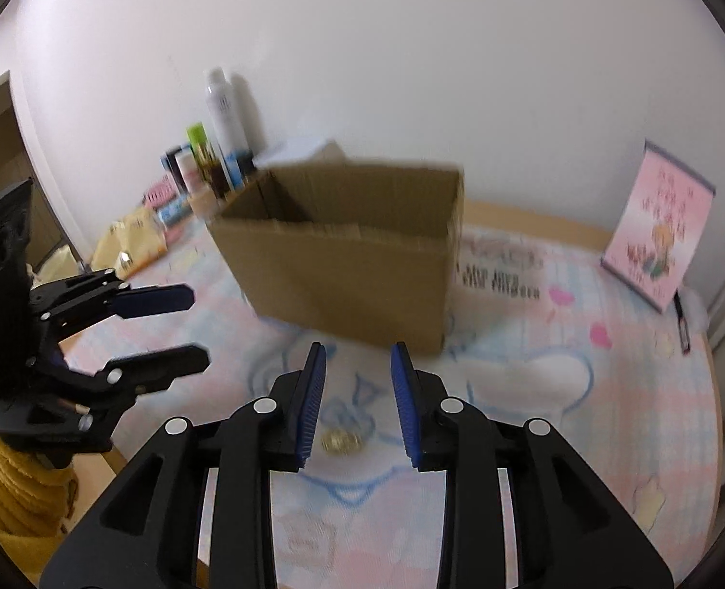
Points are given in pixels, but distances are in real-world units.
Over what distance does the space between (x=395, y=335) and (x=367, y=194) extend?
0.389 ft

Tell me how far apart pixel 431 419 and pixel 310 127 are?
0.459 metres

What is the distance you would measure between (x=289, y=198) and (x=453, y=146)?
24.0 cm

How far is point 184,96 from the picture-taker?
16.32 inches

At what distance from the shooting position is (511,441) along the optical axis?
6.6cm

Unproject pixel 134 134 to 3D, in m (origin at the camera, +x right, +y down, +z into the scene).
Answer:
(-0.600, -0.410, 0.516)

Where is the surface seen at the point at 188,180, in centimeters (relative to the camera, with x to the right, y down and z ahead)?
(-31.6, -20.4, 44.2)

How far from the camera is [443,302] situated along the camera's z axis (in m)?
0.172

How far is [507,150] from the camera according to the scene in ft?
1.066

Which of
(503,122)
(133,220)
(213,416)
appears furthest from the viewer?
(133,220)

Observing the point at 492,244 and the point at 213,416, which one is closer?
the point at 213,416

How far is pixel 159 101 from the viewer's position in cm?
43.3

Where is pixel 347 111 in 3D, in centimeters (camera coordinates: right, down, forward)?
(-2.1, -26.5, 37.2)

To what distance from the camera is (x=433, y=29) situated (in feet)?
0.800

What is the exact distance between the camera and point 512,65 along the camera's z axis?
23.9 cm

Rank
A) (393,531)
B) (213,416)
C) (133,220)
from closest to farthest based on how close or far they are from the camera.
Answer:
(393,531) < (213,416) < (133,220)

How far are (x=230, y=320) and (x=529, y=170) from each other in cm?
41.2

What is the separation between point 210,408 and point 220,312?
11.1cm

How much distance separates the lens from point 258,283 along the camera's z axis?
22.9cm

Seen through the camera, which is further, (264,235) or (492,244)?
(492,244)

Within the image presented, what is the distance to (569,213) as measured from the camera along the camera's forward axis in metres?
0.340

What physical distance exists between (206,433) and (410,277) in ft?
0.420

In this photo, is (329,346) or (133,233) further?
(133,233)
